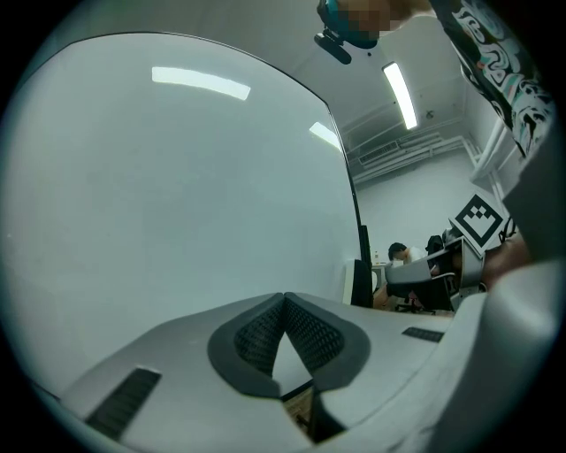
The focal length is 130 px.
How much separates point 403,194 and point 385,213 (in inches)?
26.08

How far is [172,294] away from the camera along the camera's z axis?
9.7 centimetres

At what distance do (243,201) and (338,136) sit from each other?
17.58 inches

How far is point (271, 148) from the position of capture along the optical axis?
0.202 m

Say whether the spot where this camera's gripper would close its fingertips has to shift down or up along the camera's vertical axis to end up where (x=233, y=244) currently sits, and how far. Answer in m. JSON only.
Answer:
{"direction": "up", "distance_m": 0.033}

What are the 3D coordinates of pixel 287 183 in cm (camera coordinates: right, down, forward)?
(0.7, -6.9, 20.8)

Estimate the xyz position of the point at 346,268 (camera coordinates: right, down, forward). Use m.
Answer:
(0.135, 0.091, 0.265)

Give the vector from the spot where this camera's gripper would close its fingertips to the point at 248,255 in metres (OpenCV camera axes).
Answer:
(-0.049, -0.020, 0.040)

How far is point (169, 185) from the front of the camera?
0.366 feet

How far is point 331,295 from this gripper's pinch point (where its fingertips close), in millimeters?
156

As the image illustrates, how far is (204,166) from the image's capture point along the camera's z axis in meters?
0.137

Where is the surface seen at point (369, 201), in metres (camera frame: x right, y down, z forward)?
(2.188, -0.638, 3.041)

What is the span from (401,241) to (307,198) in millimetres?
3308

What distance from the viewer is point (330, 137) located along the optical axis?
0.356 m

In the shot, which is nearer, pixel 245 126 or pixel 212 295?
pixel 212 295

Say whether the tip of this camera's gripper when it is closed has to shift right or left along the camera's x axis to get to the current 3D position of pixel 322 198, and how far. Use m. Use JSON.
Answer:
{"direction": "right", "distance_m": 0.069}

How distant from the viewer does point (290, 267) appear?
0.594 ft

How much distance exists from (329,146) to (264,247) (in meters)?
0.342

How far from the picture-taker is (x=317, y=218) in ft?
0.772

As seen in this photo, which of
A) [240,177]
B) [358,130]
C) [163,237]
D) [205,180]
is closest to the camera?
[163,237]

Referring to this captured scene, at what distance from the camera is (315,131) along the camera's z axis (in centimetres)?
30.7

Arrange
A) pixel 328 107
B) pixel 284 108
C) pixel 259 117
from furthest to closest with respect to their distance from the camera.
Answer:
pixel 328 107 > pixel 284 108 > pixel 259 117

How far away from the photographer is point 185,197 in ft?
0.393

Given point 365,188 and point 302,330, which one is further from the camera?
point 365,188

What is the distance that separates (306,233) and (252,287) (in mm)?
115

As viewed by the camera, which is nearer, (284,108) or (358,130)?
(284,108)

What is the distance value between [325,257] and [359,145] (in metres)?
3.236
